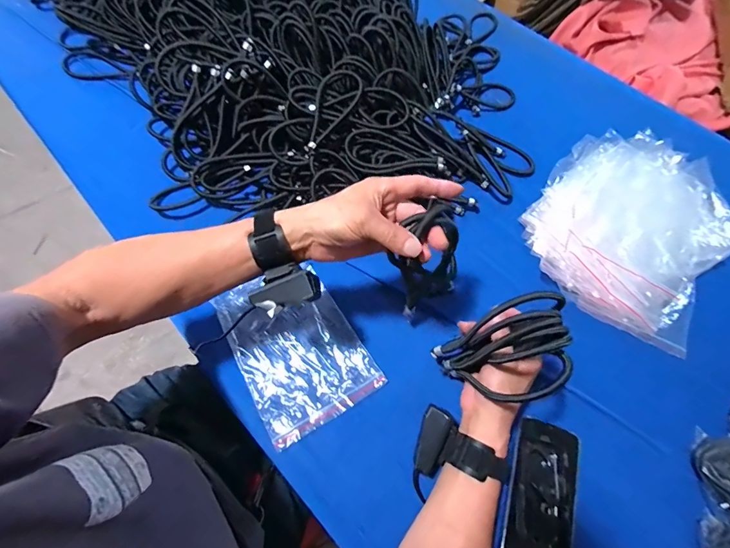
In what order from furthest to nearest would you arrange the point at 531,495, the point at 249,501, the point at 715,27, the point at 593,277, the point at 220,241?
the point at 715,27
the point at 593,277
the point at 249,501
the point at 531,495
the point at 220,241

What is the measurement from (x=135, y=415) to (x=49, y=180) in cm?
186.0

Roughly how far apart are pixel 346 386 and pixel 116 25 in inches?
32.46

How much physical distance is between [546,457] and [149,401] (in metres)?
0.509

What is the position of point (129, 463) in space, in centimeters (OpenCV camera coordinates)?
(-19.0, 15.2, 29.5)

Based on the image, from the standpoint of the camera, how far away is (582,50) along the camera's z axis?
1224mm

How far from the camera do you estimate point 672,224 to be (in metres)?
0.573

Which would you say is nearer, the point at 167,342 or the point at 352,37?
the point at 352,37

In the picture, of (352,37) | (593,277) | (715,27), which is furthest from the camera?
(715,27)

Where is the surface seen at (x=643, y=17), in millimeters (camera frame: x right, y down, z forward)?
(914, -843, 1204)

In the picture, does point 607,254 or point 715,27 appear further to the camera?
point 715,27

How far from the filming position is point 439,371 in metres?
0.494

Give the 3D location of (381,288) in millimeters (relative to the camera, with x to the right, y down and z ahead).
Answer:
(24, 22, 556)

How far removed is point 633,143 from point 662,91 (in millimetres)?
689

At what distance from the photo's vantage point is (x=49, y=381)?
0.276 m

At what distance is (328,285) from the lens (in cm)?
55.1

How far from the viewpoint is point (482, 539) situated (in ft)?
1.160

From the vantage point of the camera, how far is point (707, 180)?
1.999 ft

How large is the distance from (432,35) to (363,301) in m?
0.566

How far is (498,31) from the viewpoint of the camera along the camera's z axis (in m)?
0.876

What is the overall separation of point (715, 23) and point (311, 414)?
1.764 meters

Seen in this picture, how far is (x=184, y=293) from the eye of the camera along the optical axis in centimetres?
36.0

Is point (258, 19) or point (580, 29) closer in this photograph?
point (258, 19)
